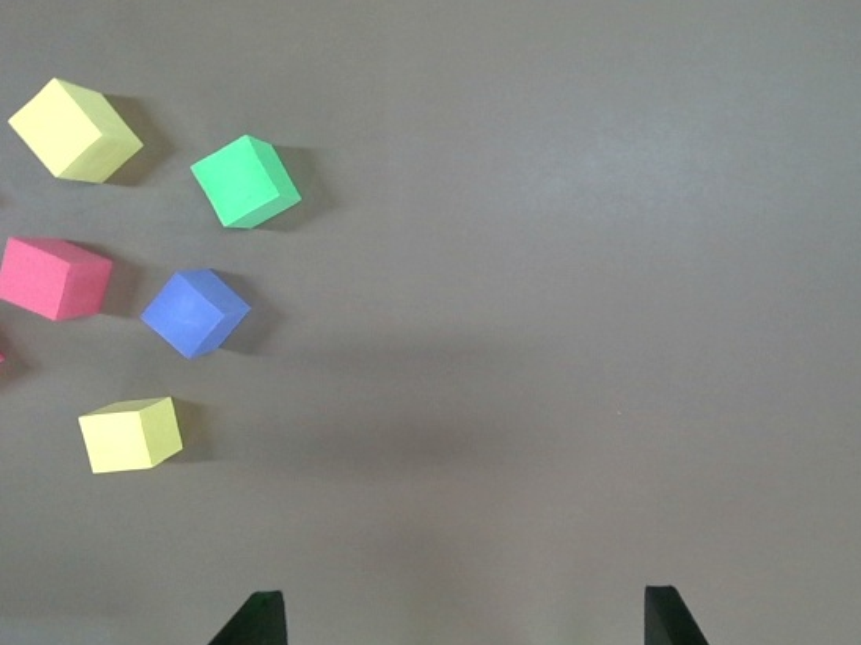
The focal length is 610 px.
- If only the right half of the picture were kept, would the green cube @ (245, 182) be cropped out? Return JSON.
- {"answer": "yes"}
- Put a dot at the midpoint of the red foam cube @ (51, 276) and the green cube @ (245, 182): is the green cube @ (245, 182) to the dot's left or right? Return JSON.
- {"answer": "right"}
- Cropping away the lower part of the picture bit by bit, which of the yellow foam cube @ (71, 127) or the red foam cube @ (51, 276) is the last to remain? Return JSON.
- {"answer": "the yellow foam cube"}
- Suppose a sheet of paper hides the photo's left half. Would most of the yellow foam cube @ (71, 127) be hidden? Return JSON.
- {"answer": "yes"}
